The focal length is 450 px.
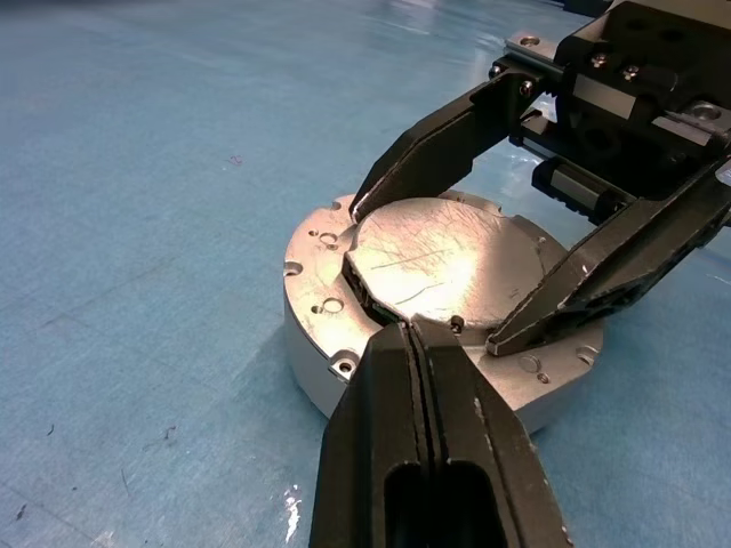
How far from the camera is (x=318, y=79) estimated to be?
1.126ft

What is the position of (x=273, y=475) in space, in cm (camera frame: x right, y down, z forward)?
(-2.4, 5.2, 11.9)

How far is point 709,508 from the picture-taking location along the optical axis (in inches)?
5.03

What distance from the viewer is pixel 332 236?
13.3 cm

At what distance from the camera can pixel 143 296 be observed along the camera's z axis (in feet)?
0.518

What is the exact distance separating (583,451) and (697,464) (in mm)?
36

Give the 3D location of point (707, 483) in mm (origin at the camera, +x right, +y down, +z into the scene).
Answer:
(101, 60, 133)

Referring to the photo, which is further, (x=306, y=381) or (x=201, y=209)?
(x=201, y=209)

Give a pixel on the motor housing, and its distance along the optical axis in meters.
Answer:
[314, 324], 0.108 meters

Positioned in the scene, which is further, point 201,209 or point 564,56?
point 201,209

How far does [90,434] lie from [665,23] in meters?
0.192

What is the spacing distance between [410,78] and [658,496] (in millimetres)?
341

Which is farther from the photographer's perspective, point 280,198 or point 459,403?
point 280,198

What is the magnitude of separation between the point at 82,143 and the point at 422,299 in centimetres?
21.2

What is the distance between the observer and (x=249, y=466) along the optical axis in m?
0.120

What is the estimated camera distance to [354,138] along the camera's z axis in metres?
0.274

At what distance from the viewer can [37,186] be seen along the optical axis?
198 millimetres

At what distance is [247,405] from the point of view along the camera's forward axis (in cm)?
13.3
